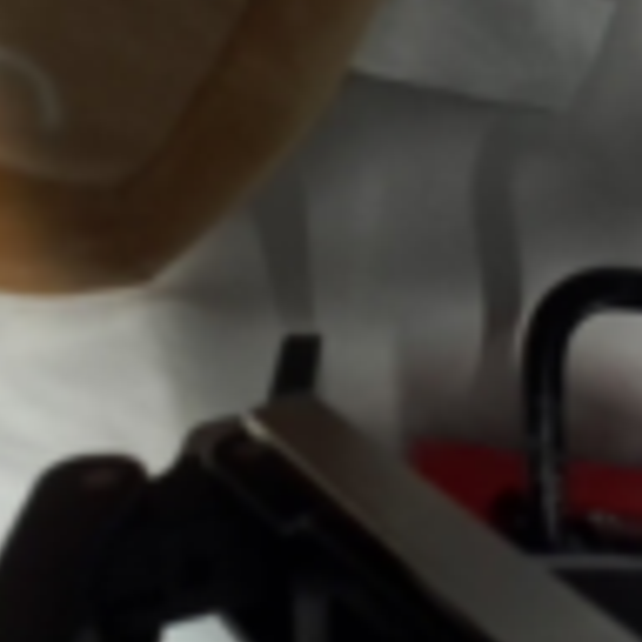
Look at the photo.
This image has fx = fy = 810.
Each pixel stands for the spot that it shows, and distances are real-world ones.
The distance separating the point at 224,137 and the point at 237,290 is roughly 9 centimetres.
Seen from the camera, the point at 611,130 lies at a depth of 17 centimetres.
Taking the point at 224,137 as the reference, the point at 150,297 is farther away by 8 centimetres.
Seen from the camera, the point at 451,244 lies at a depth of 18 centimetres.
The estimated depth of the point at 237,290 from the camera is 19 centimetres.
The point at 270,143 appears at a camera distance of 12 centimetres.
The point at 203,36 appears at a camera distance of 9 centimetres.
